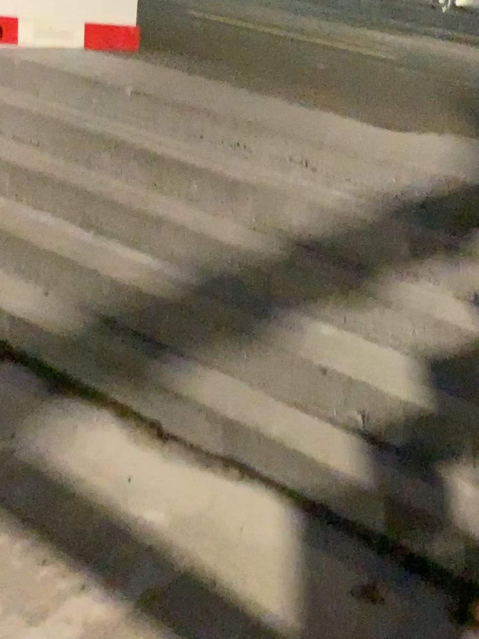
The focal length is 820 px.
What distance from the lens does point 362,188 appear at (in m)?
3.26

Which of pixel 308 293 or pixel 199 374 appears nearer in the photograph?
pixel 199 374

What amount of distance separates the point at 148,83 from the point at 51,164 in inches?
34.2

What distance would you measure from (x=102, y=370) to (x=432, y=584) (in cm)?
134

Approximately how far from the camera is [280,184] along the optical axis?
3.35 meters

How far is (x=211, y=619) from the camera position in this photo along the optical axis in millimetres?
1968

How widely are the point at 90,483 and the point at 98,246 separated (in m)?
1.22

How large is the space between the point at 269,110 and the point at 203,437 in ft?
6.00

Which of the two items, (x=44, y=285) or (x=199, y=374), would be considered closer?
(x=199, y=374)

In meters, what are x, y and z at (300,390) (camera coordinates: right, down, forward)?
(0.20, 0.23, 2.65)

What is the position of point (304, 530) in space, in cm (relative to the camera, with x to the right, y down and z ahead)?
(19, 61, 234)

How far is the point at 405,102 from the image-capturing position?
16.1 ft

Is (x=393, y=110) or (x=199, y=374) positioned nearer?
(x=199, y=374)

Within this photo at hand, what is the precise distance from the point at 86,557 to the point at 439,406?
44.2 inches

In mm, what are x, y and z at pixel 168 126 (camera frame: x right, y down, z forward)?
(-327, -892, 3877)

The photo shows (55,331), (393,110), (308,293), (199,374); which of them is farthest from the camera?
(393,110)

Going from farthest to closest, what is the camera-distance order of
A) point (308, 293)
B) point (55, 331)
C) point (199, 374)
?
point (55, 331) > point (308, 293) > point (199, 374)

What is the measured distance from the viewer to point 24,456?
97.8 inches

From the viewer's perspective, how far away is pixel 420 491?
2.29 meters

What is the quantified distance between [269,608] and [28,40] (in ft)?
12.4

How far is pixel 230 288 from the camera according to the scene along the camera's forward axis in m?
3.06

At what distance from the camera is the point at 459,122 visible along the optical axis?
15.4 feet

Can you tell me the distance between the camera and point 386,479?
235 centimetres
